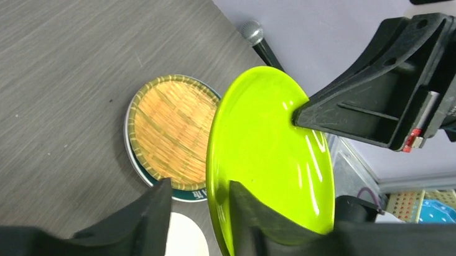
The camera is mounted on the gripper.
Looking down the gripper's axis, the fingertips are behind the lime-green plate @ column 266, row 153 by 4 centimetres.
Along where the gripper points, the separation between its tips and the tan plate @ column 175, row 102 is 24 centimetres.
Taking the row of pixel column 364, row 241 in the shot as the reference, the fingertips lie above it.
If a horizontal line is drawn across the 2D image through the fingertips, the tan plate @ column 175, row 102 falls above it.
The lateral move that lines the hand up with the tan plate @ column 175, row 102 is 4 centimetres to the left.
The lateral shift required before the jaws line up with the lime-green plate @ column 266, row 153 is 5 centimetres to the right.
